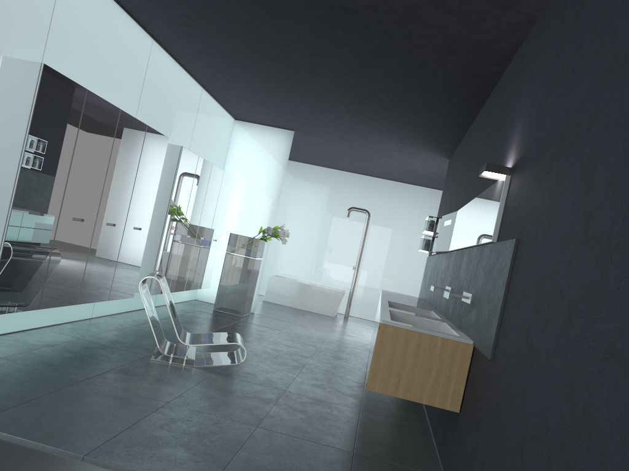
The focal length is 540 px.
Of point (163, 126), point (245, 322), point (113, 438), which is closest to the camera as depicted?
point (113, 438)

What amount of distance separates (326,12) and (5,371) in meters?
4.30

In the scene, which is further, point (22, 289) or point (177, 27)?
point (177, 27)

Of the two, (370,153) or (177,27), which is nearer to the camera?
(177,27)

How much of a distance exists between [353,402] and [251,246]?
4916 mm

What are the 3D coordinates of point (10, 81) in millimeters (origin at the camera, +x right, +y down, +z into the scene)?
(-2611, -1425, 4682)

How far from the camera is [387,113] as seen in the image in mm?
8305

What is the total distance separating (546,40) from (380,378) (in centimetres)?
283

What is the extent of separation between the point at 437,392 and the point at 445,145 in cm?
620

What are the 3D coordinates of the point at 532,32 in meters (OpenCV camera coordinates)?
(1.87, -1.85, 4.66)

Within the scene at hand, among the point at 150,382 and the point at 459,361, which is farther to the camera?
the point at 150,382

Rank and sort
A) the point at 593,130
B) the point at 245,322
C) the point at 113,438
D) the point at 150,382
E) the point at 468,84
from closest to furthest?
the point at 593,130 < the point at 113,438 < the point at 150,382 < the point at 468,84 < the point at 245,322

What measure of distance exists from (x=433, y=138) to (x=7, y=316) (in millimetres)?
6812

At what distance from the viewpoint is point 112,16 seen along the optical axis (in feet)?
20.3

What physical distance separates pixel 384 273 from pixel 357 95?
7.39 m

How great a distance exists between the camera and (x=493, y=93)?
6286 millimetres

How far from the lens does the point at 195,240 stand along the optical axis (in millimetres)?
9202

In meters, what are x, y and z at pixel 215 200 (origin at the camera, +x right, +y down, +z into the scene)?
(-1.78, -0.85, 9.81)

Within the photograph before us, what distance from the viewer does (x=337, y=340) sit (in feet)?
32.3

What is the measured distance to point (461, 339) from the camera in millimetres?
4173

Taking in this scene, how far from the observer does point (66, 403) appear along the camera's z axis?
4.04 metres

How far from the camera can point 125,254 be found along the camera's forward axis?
684 cm

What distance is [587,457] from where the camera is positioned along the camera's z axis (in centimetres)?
185
